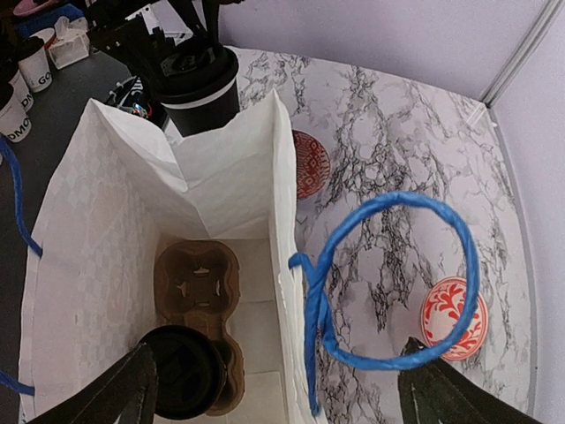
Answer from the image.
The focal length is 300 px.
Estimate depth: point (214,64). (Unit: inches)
around 9.7 inches
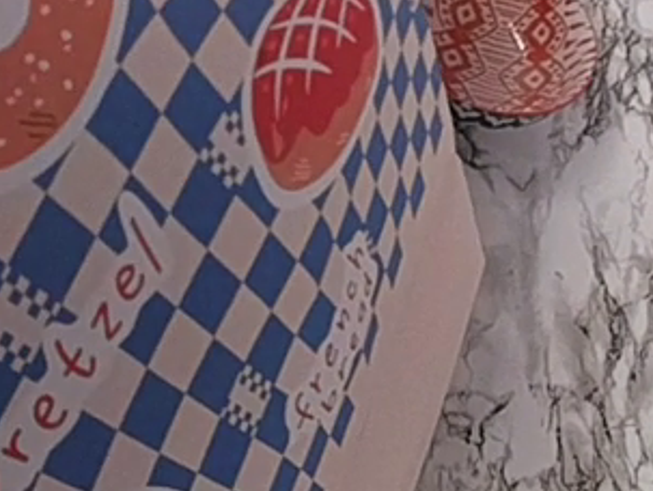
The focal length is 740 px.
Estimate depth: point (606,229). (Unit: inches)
around 15.6 inches
